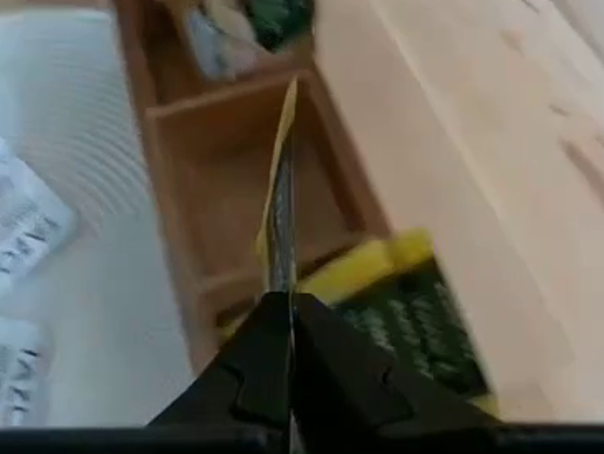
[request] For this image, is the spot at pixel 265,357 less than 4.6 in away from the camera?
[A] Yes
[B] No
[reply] [A]
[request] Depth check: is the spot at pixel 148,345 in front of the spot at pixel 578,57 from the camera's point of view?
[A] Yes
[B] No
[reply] [A]
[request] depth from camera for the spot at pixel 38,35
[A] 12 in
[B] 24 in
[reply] [A]
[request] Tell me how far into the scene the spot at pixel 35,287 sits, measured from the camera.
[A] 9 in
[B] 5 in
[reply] [A]
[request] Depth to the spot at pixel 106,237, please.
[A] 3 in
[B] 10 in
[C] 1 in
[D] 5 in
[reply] [B]
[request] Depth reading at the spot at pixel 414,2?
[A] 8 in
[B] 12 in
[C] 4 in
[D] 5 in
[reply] [B]
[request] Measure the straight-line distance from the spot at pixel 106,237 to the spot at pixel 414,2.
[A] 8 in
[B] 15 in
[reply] [A]
